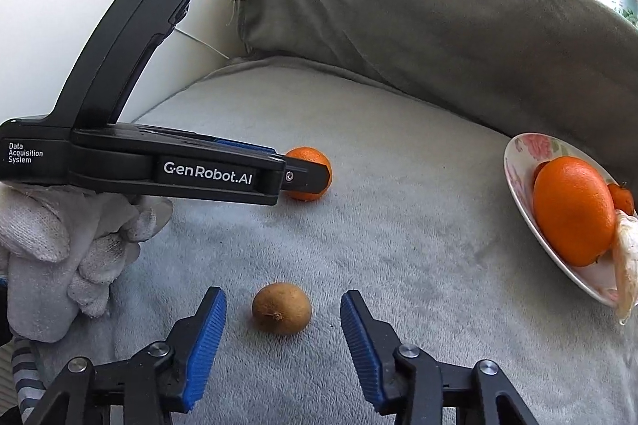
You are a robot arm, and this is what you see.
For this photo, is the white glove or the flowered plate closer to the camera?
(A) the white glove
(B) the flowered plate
A

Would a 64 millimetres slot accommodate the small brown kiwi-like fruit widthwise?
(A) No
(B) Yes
B

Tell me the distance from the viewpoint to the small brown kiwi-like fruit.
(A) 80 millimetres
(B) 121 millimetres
B

